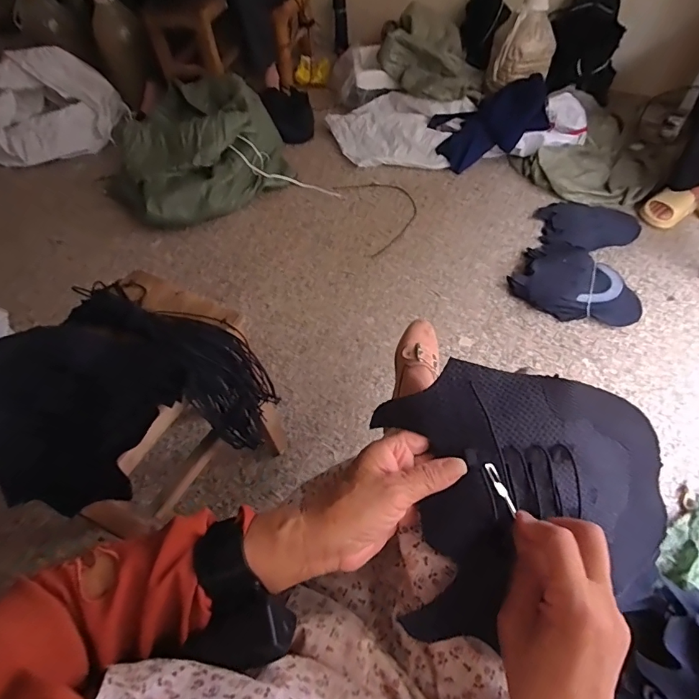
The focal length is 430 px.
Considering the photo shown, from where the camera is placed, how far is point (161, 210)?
1208 millimetres

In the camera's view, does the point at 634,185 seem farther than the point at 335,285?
Yes

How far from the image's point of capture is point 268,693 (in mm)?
235

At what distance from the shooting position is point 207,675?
9.86 inches

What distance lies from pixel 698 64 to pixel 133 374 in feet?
7.02

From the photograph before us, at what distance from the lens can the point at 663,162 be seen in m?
1.36

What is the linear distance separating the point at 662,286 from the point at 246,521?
1.27 meters

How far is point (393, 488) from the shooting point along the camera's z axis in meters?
0.30

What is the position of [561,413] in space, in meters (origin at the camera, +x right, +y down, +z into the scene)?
(0.166, 0.050, 0.336)

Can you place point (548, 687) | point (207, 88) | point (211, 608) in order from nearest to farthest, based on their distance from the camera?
point (548, 687)
point (211, 608)
point (207, 88)

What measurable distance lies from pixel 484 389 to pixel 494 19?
74.33 inches

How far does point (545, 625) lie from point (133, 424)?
1.461 ft

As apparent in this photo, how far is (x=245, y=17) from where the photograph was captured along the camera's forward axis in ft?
4.76

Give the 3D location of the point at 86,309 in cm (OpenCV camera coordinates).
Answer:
(-37.5, -5.7, 61.9)

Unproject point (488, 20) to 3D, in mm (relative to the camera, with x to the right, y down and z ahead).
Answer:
(530, -1252, 1663)

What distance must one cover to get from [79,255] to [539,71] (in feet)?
4.98

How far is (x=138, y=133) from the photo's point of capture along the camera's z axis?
1.25 meters

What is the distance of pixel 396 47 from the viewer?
1515 millimetres

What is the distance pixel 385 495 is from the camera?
0.970 ft

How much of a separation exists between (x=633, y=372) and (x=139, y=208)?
1381 mm

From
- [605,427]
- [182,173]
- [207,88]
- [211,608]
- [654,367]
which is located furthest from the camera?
[207,88]

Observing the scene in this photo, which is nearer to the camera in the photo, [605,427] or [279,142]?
[605,427]

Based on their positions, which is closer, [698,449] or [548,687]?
[548,687]
